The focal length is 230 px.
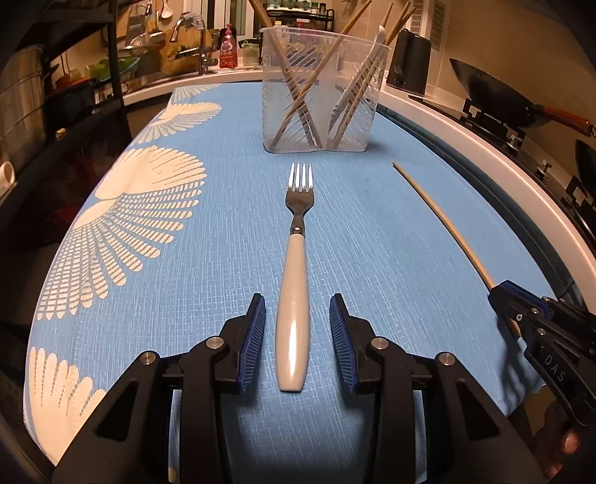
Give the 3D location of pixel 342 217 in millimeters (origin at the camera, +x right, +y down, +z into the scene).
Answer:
(36, -21, 185)

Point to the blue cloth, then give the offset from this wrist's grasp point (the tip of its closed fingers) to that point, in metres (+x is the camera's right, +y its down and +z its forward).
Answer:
(231,242), offset (-0.048, -0.035, 0.029)

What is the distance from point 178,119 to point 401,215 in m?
0.43

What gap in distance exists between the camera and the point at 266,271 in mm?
145

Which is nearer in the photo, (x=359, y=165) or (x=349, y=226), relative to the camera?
(x=349, y=226)

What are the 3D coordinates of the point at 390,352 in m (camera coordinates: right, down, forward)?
(0.033, 0.040, 0.071)

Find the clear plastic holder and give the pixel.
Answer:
(320,93)

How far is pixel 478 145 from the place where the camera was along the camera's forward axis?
0.27 metres

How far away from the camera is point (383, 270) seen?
0.490 feet

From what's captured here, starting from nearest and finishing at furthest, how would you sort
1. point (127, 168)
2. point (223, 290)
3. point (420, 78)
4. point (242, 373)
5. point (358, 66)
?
1. point (242, 373)
2. point (223, 290)
3. point (358, 66)
4. point (127, 168)
5. point (420, 78)

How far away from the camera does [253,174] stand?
0.23m

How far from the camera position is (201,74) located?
90.0cm

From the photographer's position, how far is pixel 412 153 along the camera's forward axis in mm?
302

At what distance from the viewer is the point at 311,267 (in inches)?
5.85

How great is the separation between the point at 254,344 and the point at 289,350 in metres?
0.02

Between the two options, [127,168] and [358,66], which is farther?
[127,168]

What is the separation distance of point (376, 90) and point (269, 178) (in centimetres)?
18.1

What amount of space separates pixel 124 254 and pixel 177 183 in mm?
97

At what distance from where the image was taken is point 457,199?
228 millimetres

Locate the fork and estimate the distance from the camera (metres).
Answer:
(296, 283), 0.128 metres
